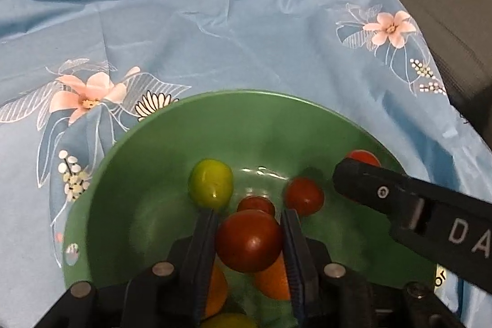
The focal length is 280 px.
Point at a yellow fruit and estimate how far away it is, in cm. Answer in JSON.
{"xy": [212, 177], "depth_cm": 20.4}
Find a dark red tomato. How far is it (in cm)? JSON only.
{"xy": [250, 236], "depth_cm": 10.7}
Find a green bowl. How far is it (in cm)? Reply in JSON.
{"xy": [124, 224], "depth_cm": 16.3}
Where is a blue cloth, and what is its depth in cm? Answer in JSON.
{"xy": [121, 53], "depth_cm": 32.5}
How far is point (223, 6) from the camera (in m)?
0.433
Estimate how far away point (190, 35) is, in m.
0.380
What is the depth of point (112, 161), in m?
0.143
